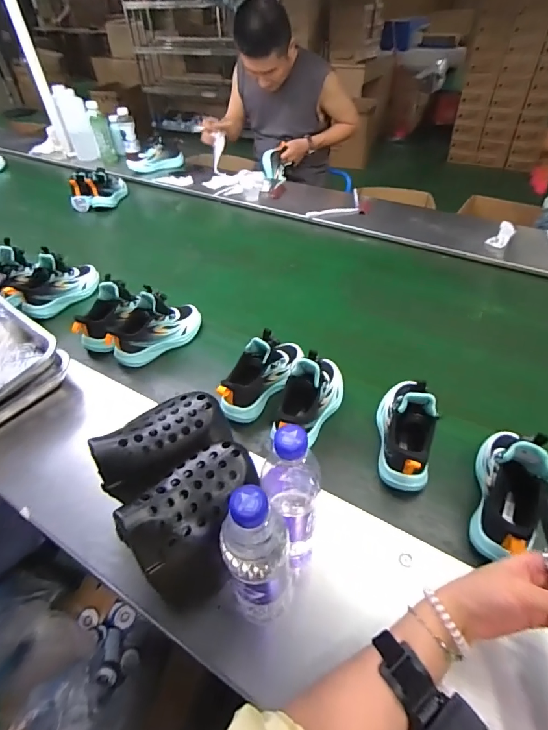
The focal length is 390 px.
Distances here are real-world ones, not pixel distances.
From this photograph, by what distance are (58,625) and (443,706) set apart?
855mm

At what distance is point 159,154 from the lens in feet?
4.987

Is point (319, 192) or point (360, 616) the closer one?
point (360, 616)

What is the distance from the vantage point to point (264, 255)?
1026 millimetres

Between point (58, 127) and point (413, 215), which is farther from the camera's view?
point (58, 127)

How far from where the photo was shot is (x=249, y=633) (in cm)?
45.5

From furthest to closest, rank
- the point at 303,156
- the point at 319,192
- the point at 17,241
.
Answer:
the point at 319,192
the point at 303,156
the point at 17,241

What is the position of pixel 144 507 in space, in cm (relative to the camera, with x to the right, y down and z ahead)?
(-12.8, 14.0, 39.5)

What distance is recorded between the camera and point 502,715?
0.407 meters

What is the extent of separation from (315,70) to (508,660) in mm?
1729

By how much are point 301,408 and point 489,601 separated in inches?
14.12

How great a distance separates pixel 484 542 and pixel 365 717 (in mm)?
252

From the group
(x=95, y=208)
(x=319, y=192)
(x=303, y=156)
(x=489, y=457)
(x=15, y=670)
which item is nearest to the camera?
(x=489, y=457)

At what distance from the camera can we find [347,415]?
27.40 inches

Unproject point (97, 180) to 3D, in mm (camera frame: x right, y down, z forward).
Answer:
(-600, -635, 1300)

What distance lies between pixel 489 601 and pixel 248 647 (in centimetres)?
26.1

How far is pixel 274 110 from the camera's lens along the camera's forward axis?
152.6 cm

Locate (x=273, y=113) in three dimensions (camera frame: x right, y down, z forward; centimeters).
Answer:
(0.0, -103.6, 153.5)

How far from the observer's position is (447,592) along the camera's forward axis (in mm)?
392

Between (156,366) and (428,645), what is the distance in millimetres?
618

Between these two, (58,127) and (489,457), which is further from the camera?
(58,127)

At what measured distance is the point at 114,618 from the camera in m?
0.906

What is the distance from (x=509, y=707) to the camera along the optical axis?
0.409m
